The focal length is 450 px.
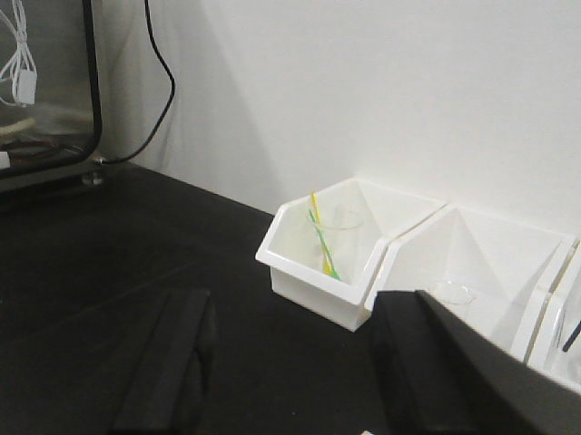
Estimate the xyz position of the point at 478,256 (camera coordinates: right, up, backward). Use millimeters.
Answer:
(263, -74, -631)

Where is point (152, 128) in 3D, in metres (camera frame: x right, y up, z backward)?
(-0.319, 0.175, -1.047)

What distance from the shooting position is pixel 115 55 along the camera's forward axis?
1075 mm

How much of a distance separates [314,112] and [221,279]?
323mm

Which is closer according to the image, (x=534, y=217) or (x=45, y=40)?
(x=534, y=217)

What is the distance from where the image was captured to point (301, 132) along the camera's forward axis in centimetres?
80.1

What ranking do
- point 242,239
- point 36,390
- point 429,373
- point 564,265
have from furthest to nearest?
point 242,239 > point 564,265 > point 36,390 > point 429,373

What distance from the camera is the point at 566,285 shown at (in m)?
0.466

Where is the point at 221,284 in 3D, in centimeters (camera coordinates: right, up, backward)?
(-10.1, -11.9, -66.3)

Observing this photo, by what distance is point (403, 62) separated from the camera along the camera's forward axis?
0.658 metres

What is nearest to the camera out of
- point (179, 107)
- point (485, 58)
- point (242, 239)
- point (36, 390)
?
point (36, 390)

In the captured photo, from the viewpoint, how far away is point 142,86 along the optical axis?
1.040 m

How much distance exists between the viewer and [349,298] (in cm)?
51.8

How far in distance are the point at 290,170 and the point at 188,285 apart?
0.297 meters

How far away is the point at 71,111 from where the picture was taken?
92.3 cm

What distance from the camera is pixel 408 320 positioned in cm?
9.9

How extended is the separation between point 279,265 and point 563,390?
510 millimetres

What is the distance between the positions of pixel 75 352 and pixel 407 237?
1.315 feet

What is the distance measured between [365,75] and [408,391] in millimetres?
668

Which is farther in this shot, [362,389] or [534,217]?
[534,217]

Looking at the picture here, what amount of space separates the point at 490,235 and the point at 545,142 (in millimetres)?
142

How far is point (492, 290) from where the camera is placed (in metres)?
0.626

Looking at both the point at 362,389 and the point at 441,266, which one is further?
the point at 441,266
